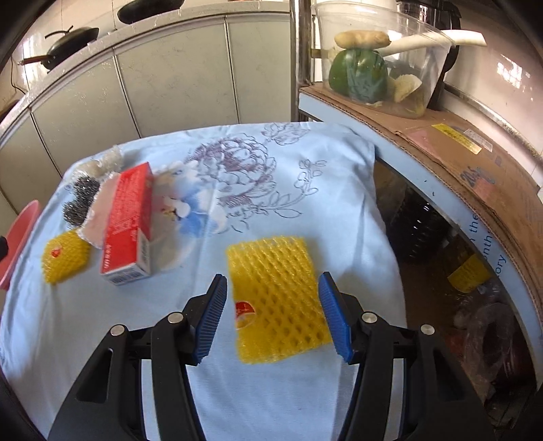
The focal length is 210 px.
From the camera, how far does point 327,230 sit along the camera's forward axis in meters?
0.158

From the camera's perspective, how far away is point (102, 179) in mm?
209

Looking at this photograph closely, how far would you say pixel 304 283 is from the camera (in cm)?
12.4

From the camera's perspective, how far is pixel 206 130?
0.842 feet

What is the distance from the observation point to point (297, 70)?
0.303m

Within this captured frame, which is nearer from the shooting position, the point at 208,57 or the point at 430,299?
the point at 430,299

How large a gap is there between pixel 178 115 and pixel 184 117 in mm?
26

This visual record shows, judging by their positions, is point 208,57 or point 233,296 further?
point 208,57

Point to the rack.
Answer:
(452, 207)

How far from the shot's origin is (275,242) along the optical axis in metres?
0.140

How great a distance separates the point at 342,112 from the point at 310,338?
0.284 m

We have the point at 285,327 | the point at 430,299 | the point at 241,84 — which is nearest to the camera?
the point at 285,327

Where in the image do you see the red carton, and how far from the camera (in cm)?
[129,221], 15.0 cm

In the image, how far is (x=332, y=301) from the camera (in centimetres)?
9.3

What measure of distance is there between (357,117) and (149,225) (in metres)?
0.277

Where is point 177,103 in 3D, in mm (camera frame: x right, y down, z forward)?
(-340, -433, 606)

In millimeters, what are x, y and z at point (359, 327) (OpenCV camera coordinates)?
(35, 42, 72)

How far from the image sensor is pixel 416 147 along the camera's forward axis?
0.185 meters

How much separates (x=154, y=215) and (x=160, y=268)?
2.47 inches
